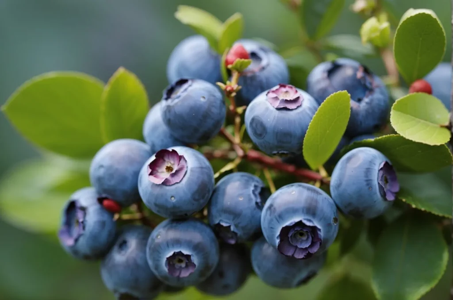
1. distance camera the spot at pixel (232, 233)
13.7 centimeters
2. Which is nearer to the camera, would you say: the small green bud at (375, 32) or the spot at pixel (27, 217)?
the small green bud at (375, 32)
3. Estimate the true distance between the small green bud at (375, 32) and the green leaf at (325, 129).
2.8 centimeters
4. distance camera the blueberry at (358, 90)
14.5 centimeters
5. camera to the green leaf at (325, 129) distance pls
13.4 centimeters
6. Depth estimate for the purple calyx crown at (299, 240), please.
13.2 centimeters
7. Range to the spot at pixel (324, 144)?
13.5 centimeters
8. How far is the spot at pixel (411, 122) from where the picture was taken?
13.5 centimeters
